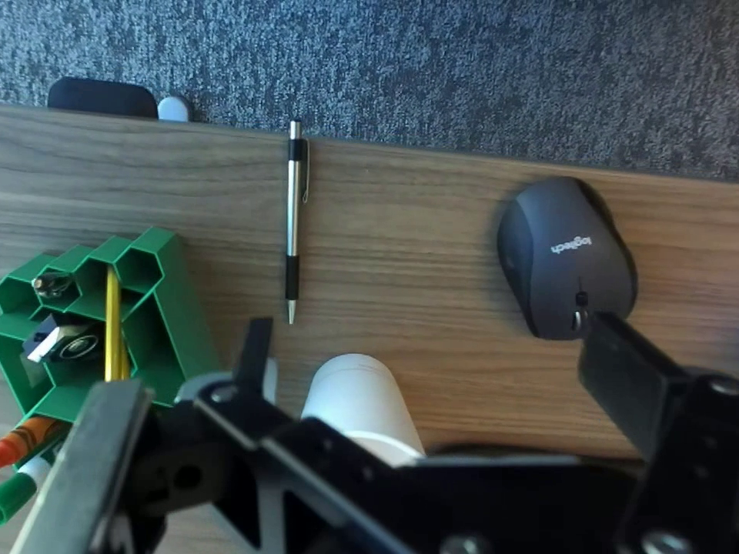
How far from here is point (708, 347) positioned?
0.379 metres

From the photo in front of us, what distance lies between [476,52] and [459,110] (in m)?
0.099

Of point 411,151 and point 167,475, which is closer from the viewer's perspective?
point 167,475

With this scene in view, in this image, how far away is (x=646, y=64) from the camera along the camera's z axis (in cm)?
101.9

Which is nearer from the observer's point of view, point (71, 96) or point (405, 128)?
point (71, 96)

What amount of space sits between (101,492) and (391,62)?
1.003 meters

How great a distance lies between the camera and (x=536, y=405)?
0.390 m

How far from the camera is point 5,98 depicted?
3.203ft

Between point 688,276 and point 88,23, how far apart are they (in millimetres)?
996

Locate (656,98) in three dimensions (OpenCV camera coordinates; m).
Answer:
(0.505, -0.317, 1.040)

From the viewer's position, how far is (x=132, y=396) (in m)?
0.108

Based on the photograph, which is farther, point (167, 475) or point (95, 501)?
point (167, 475)

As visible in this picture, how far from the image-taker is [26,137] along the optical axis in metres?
0.316

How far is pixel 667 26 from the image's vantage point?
99.9cm

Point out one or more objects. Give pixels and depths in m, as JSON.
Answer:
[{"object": "pen", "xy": [293, 216], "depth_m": 0.335}, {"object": "green organizer", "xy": [187, 330], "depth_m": 0.325}]

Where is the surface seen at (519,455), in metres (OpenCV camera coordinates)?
(0.103, 0.123, 0.399)

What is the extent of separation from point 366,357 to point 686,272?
0.204 meters

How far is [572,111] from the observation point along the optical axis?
41.00 inches
